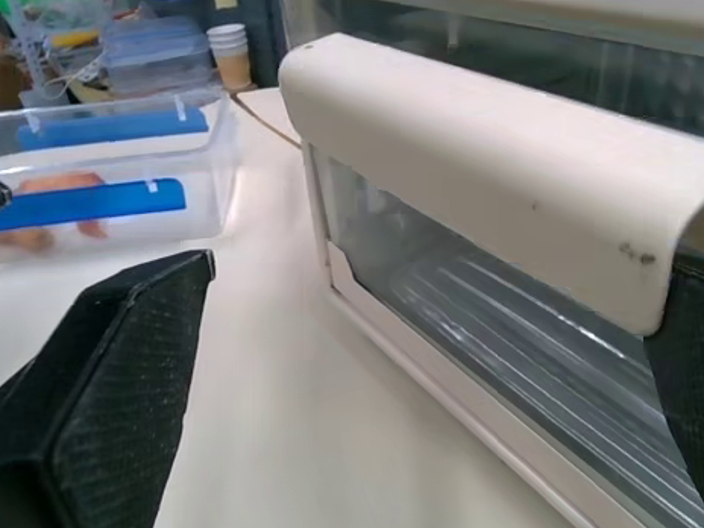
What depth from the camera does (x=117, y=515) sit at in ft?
0.226

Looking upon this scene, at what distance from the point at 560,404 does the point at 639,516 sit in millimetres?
50

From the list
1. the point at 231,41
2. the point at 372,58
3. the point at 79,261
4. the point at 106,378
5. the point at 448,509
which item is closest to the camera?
the point at 106,378

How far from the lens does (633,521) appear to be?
0.174 meters

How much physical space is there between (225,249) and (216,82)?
0.696m

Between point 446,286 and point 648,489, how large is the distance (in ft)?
0.417

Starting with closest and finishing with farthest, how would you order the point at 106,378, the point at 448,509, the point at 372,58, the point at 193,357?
the point at 106,378
the point at 193,357
the point at 372,58
the point at 448,509

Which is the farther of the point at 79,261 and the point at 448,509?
the point at 79,261

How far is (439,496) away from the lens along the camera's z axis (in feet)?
0.753

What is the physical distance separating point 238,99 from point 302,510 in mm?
532

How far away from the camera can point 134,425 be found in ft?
0.241

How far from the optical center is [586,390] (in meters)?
0.222

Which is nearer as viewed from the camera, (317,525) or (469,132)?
(469,132)

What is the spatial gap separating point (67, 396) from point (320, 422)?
21.3 cm

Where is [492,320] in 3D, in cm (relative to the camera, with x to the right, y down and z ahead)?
(6.2, 2.5, 26.1)

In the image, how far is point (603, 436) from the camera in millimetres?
203

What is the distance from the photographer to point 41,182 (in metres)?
0.379

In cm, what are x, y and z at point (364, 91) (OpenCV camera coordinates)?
(0.3, -4.2, 14.5)

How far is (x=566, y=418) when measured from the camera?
0.693ft

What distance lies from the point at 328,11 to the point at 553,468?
0.601 ft

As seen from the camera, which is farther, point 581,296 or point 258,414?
point 258,414

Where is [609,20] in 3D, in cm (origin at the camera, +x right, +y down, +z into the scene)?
(5.5, -5.3, 12.3)

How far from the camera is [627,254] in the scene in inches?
3.25
